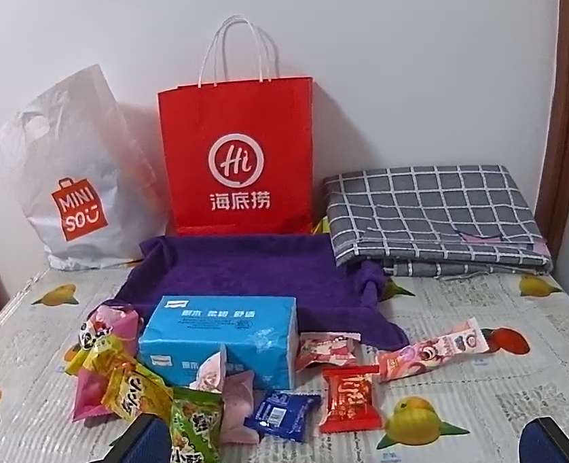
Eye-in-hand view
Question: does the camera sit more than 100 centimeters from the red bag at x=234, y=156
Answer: No

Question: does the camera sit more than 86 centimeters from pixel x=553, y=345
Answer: No

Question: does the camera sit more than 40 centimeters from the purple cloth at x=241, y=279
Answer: Yes

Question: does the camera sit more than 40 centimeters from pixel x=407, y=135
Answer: Yes

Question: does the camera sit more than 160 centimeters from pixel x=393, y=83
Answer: No

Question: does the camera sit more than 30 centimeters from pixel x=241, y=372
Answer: Yes

